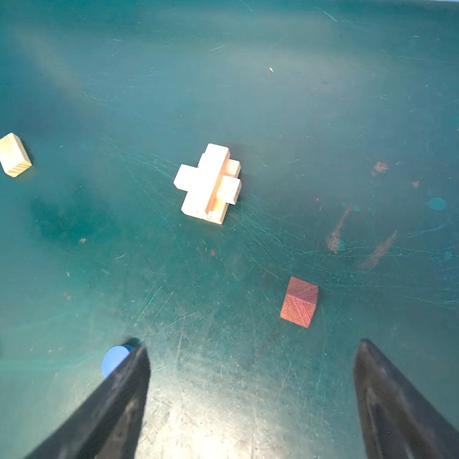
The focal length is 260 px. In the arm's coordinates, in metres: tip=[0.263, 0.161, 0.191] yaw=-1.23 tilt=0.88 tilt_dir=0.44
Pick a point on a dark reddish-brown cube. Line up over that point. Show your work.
Dark reddish-brown cube: pixel (302, 293)
Where the gripper would land: (259, 339)
Gap right in the image ≈ 0.045 m
Gap up in the image ≈ 0.039 m
Image right, in the arm's axes = (cos(yaw), sin(yaw)) = (cos(-1.23), sin(-1.23)) = (0.334, -0.942)
Image up, in the arm's axes = (-sin(yaw), cos(yaw)) = (0.942, 0.334)
Move = gap right × image right + gap up × image up = 0.045 × (0.334, -0.942) + 0.039 × (0.942, 0.334) = (0.052, -0.029) m
New position = tip + move = (0.263, 0.161) + (0.052, -0.029) = (0.315, 0.132) m
Length of the move = √(0.052² + (-0.029)²) = 0.060 m
Lined up already (within 0.02 m)? 0.060 ≥ 0.02, so no
